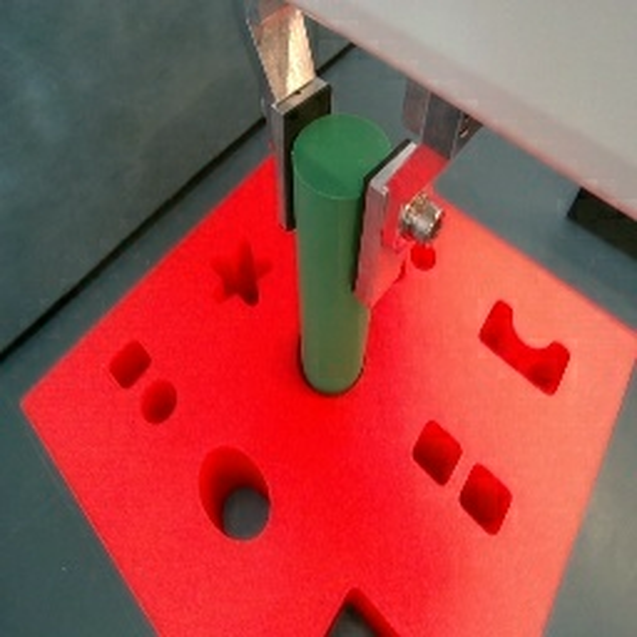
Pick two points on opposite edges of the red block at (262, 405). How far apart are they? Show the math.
Actual size ~ 24.9 cm
Endpoints: (80, 345), (583, 513)
Size in the image = sqrt((583 - 80)**2 + (513 - 345)**2) = 530 px
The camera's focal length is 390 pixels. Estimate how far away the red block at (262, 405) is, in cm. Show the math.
Distance = focal length * actual size / size in the image = 390 * 24.9 / 530 = 18.3 cm
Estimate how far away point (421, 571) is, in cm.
15.9
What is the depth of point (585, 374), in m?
0.194
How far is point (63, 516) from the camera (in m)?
0.218
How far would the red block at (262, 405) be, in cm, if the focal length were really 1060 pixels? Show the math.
Distance = focal length * actual size / size in the image = 1060 * 24.9 / 530 = 49.8 cm
